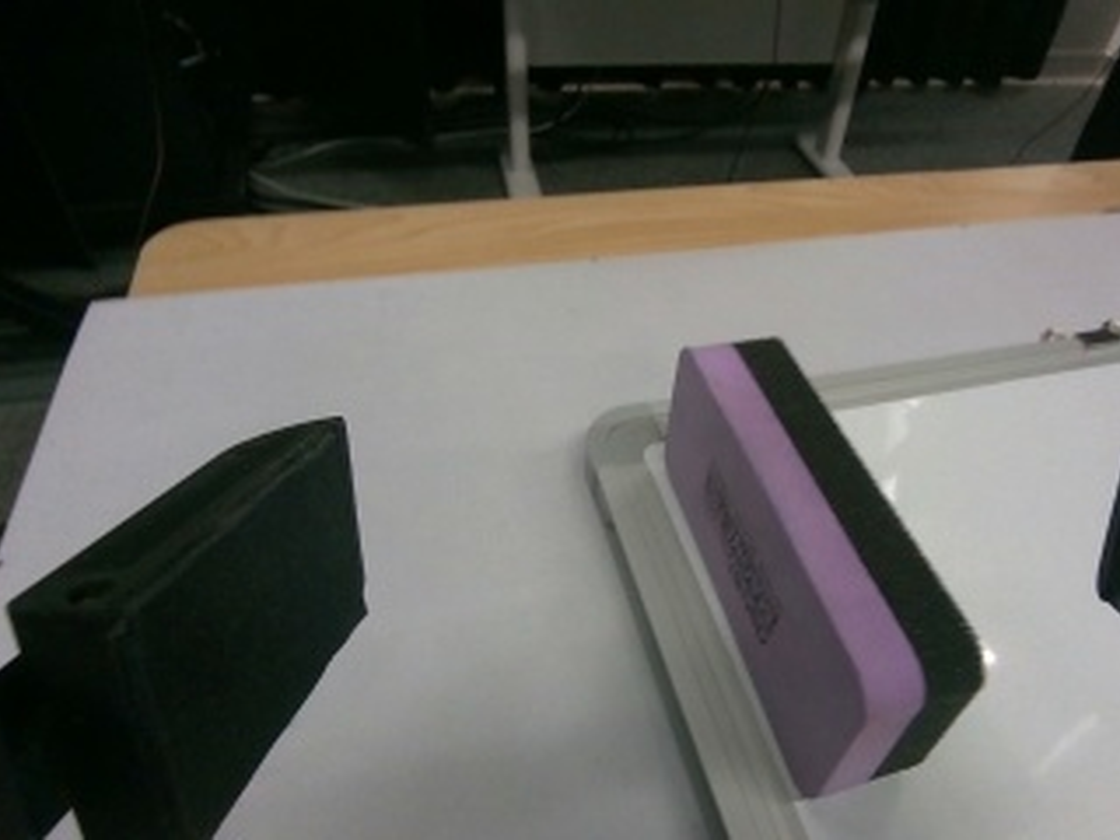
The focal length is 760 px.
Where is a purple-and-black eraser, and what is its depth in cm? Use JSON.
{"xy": [855, 642], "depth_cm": 14.3}
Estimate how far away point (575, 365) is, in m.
0.284
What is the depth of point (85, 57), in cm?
104.8
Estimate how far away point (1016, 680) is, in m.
0.196
